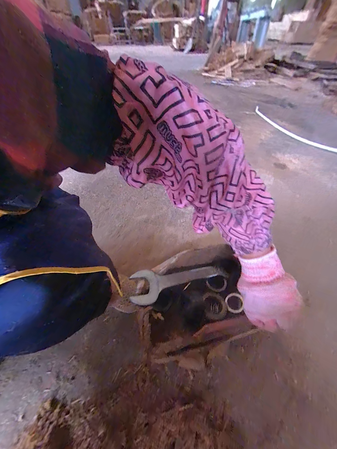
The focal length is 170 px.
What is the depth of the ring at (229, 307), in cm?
45.2
